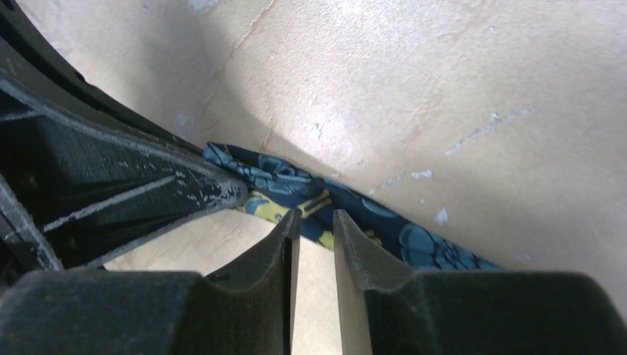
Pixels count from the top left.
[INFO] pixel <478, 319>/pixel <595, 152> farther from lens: pixel <595, 152>
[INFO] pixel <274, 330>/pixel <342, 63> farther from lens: pixel <342, 63>
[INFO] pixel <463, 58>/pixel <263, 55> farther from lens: pixel <263, 55>
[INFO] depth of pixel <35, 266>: 11.7 cm
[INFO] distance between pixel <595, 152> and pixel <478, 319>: 12.1 cm
